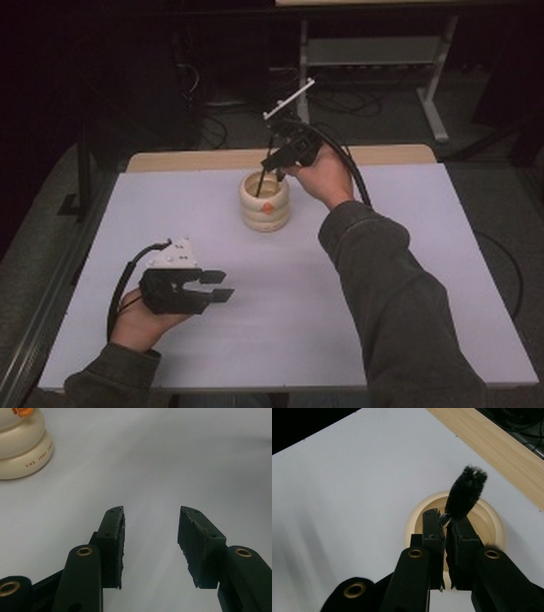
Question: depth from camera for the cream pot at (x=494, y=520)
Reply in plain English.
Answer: The camera sees the cream pot at (x=494, y=520) at a depth of 175 millimetres.

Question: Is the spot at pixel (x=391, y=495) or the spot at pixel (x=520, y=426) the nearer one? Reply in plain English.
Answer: Looking at the spot at pixel (x=391, y=495) and the spot at pixel (x=520, y=426), the camera sits closer to the spot at pixel (x=391, y=495).

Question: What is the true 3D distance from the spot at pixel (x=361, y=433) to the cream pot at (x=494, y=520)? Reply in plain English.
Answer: Measured point to point, the spot at pixel (x=361, y=433) and the cream pot at (x=494, y=520) are 332 millimetres apart.

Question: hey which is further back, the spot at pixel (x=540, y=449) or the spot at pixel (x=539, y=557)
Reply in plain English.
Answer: Of the spot at pixel (x=540, y=449) and the spot at pixel (x=539, y=557), the one sitting further away is the spot at pixel (x=540, y=449).

